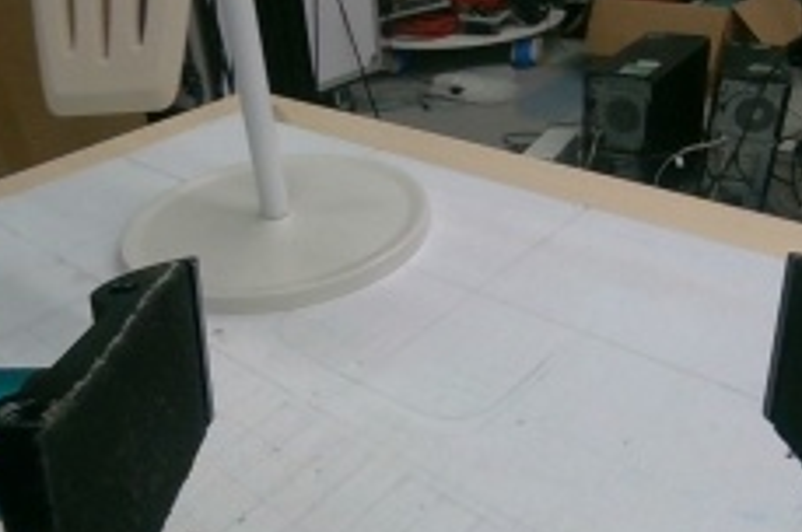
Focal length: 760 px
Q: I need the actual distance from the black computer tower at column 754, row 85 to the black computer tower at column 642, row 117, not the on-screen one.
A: 9.6 in
